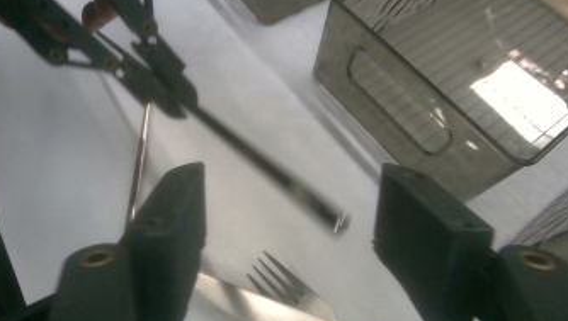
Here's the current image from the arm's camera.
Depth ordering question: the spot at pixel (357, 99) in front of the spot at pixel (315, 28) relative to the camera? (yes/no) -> yes
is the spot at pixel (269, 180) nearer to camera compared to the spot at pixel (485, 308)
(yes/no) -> no
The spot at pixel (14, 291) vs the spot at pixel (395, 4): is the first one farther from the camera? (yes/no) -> no
